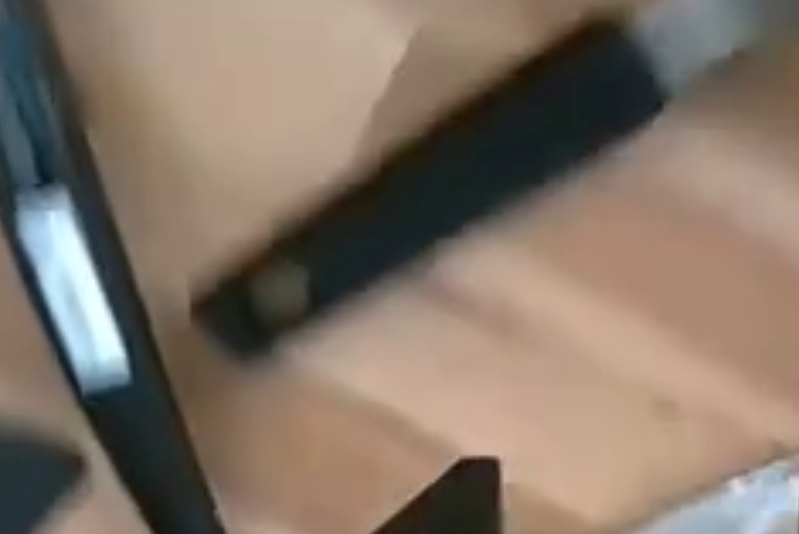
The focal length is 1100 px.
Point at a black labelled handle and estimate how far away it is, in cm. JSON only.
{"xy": [579, 100], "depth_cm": 24.0}
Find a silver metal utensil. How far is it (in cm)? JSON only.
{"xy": [736, 522], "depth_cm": 27.4}
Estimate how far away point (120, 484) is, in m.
0.288
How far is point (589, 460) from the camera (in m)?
0.272
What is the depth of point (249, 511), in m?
0.283
